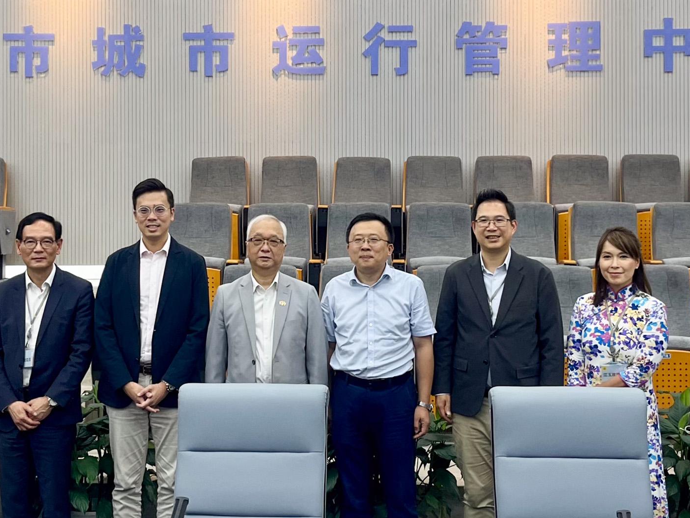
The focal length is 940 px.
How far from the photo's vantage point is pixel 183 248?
3488 millimetres

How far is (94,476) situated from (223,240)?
3.25 m

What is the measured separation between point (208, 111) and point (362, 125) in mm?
1258

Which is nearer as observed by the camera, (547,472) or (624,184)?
(547,472)

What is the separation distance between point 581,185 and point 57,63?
14.2ft

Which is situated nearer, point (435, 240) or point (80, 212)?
point (435, 240)

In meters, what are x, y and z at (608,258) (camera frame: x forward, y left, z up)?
(3.15, -0.88, 0.01)

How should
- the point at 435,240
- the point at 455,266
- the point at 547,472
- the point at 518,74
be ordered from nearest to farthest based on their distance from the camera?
the point at 547,472, the point at 455,266, the point at 435,240, the point at 518,74

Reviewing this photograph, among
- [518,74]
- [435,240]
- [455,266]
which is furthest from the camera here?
[518,74]

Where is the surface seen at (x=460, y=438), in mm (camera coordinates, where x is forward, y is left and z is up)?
(3305, -398, -619)

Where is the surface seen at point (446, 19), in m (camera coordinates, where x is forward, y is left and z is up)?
(7.54, -0.82, 1.94)

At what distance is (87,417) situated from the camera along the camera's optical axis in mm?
3659

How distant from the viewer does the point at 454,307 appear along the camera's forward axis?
3305 mm

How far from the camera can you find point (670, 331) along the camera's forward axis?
4.82 metres

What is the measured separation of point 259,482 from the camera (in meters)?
2.55

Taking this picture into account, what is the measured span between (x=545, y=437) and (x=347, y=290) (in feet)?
3.28

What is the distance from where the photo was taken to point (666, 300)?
5186 mm

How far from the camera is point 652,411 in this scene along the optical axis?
10.1ft

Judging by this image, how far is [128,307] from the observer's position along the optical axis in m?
3.38

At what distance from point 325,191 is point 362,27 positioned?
137 cm

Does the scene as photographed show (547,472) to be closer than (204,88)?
Yes

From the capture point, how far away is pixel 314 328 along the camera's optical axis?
10.9ft

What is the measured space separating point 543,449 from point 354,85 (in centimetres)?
543
